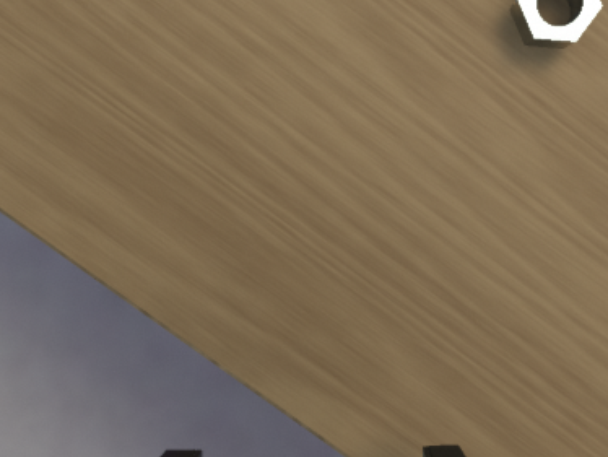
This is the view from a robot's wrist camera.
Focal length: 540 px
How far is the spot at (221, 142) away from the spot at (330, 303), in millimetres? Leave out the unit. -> 49
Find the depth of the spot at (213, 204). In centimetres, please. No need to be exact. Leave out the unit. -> 14
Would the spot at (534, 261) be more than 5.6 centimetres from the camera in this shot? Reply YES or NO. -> YES
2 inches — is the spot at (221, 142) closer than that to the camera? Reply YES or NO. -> NO
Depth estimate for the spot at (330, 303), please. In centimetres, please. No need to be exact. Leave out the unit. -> 14
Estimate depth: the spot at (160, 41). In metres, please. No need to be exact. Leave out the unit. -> 0.14
